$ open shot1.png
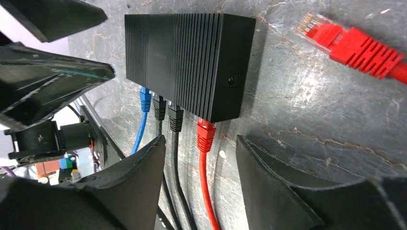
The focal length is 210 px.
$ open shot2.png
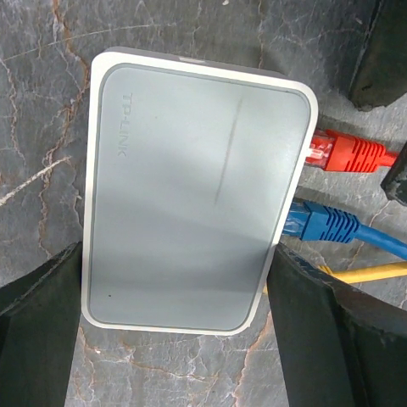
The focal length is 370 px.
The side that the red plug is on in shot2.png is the right.
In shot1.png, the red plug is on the right.
